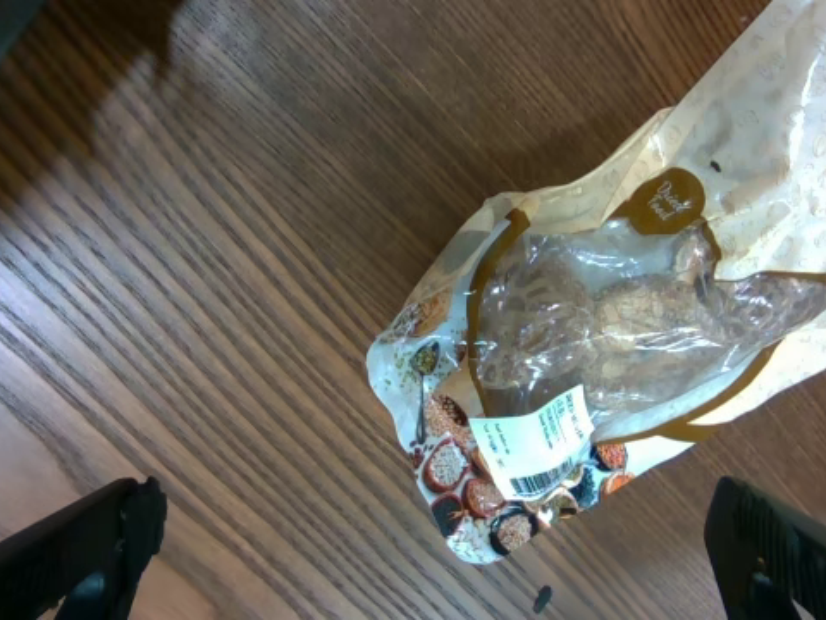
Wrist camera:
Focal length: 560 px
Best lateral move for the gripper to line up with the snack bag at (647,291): right.
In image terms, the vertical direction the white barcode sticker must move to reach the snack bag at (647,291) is up.
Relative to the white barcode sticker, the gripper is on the left.
